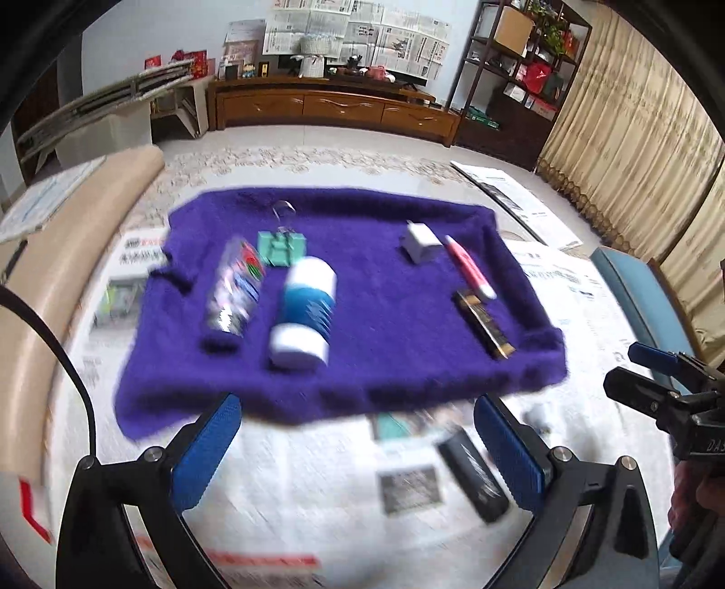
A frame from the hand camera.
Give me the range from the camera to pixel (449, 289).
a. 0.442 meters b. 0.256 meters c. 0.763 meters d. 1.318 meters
b. 0.256 meters

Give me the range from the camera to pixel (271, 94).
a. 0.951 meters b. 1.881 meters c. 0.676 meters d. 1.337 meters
d. 1.337 meters

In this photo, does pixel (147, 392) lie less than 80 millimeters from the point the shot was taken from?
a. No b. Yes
a. No

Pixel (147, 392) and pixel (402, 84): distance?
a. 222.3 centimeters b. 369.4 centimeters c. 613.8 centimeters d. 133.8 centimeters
a. 222.3 centimeters

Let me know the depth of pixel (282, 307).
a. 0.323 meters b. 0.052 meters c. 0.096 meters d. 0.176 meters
d. 0.176 meters

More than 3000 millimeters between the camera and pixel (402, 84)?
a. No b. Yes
a. No

